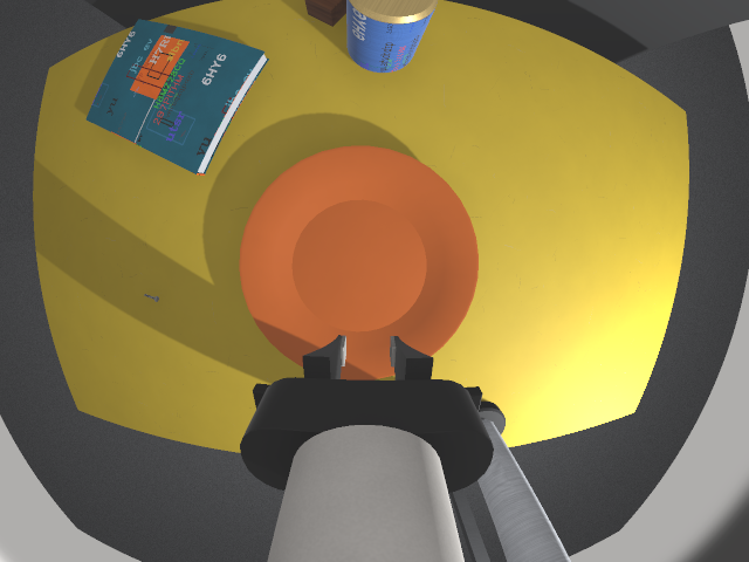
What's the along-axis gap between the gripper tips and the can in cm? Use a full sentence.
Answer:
Depth-wise, along the approach, the can lies in front of the fingers by 8.5 centimetres.
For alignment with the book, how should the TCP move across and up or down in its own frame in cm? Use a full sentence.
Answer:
Aiming the tool tip at the book without moving forward requires 21.3 centimetres left and 21.4 centimetres up.
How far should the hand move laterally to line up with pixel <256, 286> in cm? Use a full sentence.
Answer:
Relative to the jaws, the side-to-side position of pixel <256, 286> is 11.8 centimetres left.
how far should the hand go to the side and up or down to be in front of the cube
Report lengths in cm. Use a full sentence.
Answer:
The alignment correction needed for the cube in the tool frame is 4.3 centimetres left and 28.6 centimetres up.
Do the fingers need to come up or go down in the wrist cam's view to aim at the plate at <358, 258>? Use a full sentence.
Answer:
From the wrist cam's viewpoint, getting the tool on the plate means going up.
